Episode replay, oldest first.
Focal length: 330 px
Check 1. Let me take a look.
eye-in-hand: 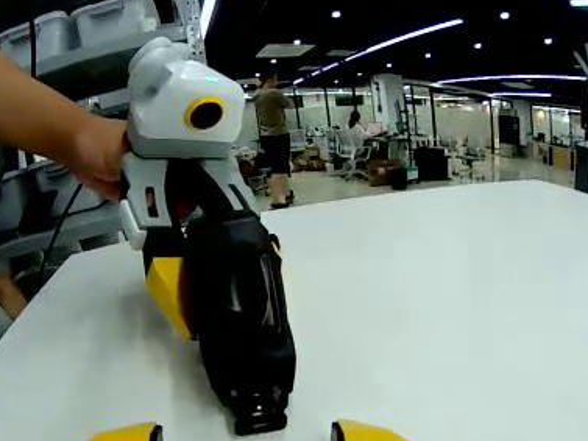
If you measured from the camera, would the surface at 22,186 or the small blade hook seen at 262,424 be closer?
the small blade hook seen at 262,424
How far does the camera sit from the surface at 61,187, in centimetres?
~99.8 cm
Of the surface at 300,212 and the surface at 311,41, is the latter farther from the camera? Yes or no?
yes
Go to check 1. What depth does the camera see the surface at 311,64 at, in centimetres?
~559.6 cm
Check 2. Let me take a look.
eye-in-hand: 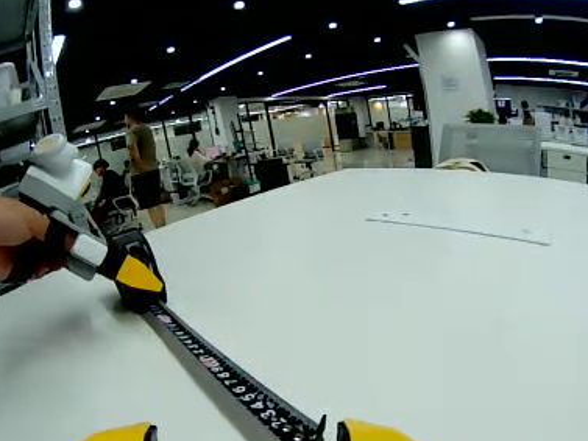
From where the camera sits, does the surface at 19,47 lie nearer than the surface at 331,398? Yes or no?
no
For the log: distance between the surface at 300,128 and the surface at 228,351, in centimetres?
~578.4 cm
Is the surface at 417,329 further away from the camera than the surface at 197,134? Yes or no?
no
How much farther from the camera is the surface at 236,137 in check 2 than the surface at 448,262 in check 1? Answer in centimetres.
556.5 cm
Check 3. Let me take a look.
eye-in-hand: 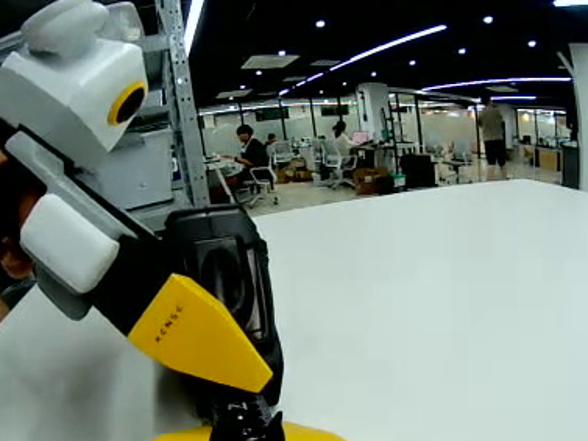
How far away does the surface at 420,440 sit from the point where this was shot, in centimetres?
~10.3 cm
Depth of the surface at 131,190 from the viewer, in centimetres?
~103.6 cm
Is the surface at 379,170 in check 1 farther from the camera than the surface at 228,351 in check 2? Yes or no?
yes
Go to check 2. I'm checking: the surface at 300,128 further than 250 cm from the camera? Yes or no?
yes
